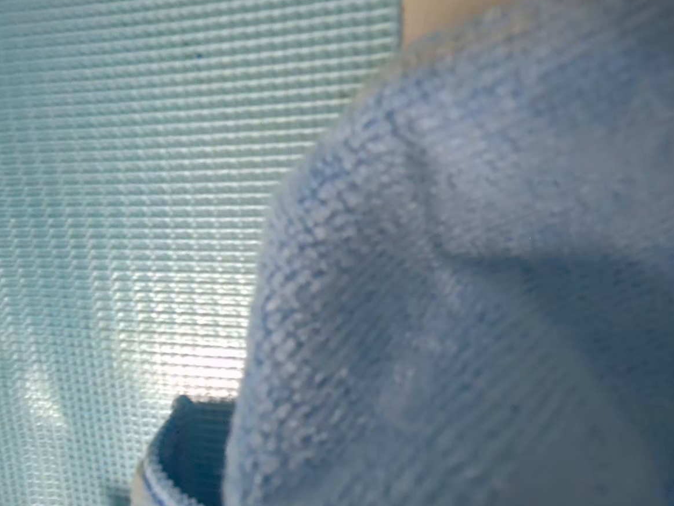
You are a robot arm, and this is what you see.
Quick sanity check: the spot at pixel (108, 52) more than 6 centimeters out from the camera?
Yes.
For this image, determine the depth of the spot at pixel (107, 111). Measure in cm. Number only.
11.7
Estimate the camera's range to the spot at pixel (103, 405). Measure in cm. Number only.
12.3
